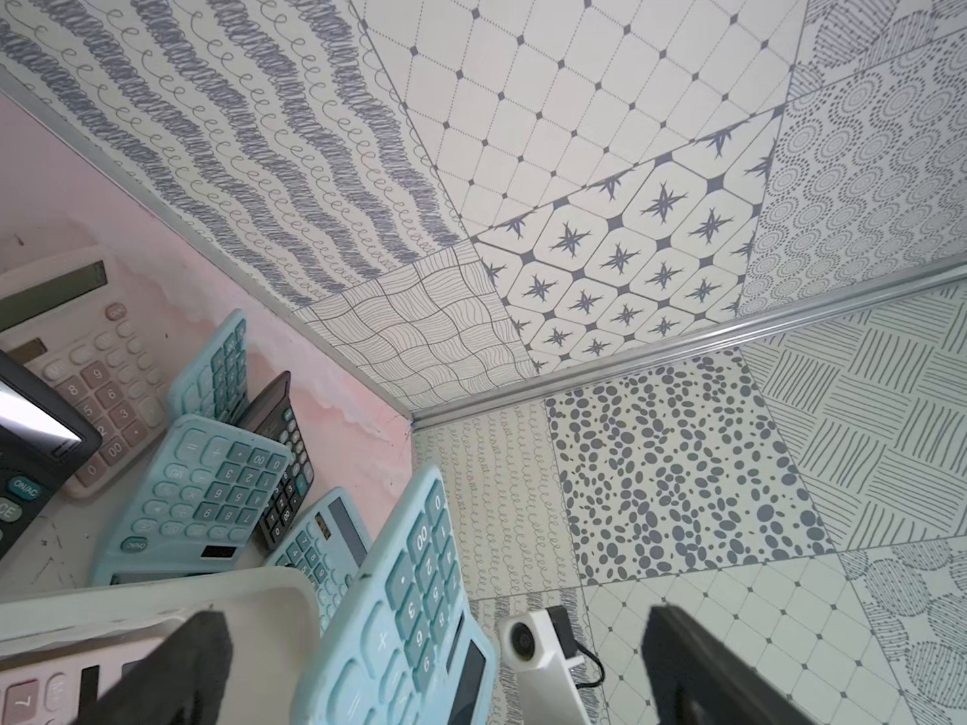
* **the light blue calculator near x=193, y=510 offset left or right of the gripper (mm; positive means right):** -194
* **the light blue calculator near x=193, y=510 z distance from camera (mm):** 353
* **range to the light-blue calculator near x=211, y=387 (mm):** 373
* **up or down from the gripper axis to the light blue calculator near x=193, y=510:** down
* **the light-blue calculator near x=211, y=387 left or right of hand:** left
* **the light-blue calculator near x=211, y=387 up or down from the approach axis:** down
